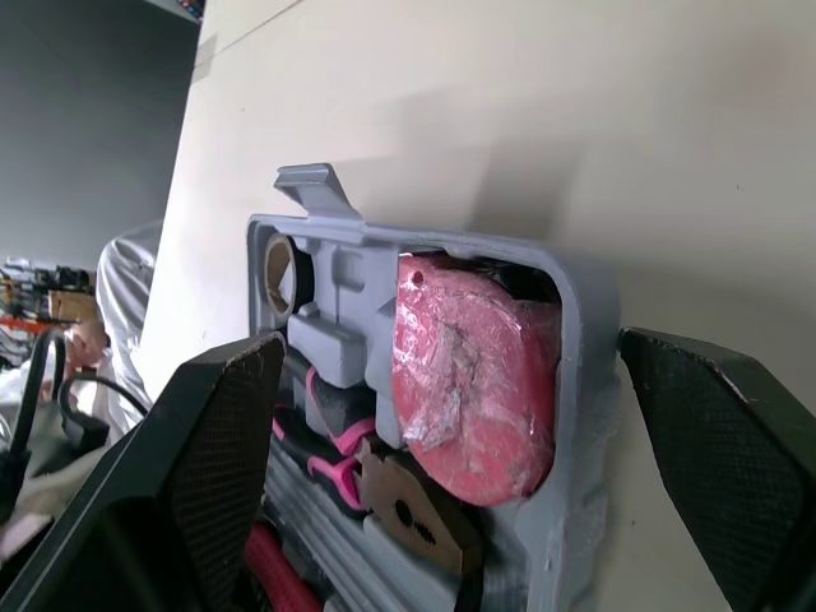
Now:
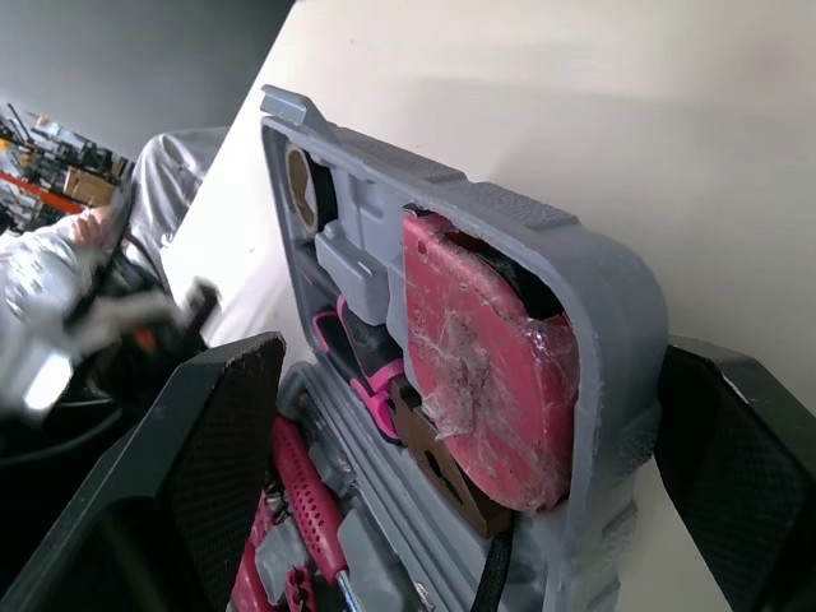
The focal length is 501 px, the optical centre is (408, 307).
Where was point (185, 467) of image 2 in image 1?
on the gripper
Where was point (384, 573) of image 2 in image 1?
out of view
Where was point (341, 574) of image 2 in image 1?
out of view
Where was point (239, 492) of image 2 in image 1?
on the gripper
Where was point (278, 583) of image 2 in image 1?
out of view
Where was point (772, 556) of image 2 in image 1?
on the gripper
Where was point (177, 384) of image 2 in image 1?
on the gripper
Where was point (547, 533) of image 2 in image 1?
on the gripper
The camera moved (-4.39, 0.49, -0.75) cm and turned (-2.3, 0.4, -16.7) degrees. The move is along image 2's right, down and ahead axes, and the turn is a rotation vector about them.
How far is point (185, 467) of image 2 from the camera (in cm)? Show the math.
Same point in image 1: it moves with the camera, so can't triangulate
Estimated depth ≈ 6.1 cm
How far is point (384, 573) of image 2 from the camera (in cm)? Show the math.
Same point in image 1: out of view, so can't triangulate
Estimated depth ≈ 19.1 cm
